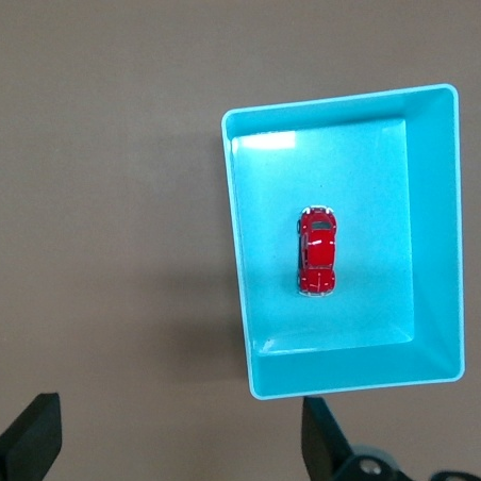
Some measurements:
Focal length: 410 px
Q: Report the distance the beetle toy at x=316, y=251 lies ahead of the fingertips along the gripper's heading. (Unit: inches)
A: approximately 13.7 inches
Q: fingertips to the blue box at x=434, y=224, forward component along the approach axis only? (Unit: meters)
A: approximately 0.320 meters
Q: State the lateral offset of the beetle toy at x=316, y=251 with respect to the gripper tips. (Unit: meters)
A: 0.143 meters right
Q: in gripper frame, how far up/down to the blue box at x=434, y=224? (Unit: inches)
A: 2.4 inches up
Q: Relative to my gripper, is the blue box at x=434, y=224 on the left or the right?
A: right
